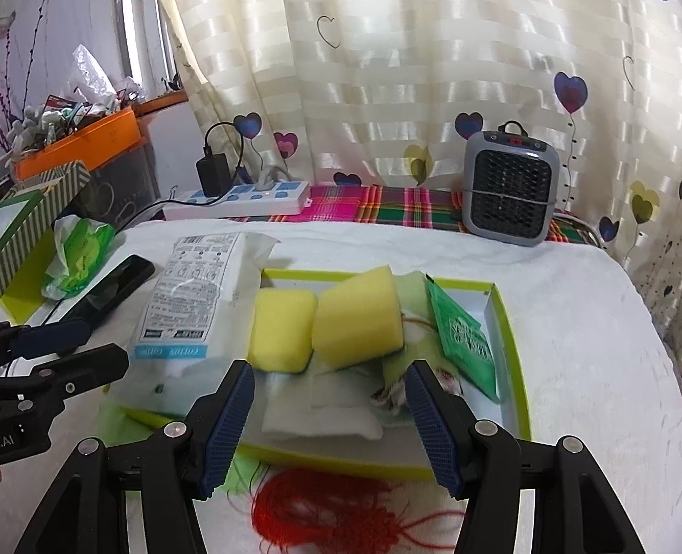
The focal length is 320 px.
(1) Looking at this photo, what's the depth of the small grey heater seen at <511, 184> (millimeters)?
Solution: The depth is 311 mm.
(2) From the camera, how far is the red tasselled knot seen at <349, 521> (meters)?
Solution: It's about 0.13 m away.
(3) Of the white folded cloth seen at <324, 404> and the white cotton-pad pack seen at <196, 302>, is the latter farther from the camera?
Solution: yes
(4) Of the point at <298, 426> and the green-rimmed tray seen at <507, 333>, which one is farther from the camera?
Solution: The green-rimmed tray seen at <507, 333>.
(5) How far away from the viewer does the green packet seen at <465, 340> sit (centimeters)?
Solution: Around 19 cm.
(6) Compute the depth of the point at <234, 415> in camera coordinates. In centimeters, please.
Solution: Around 9 cm.
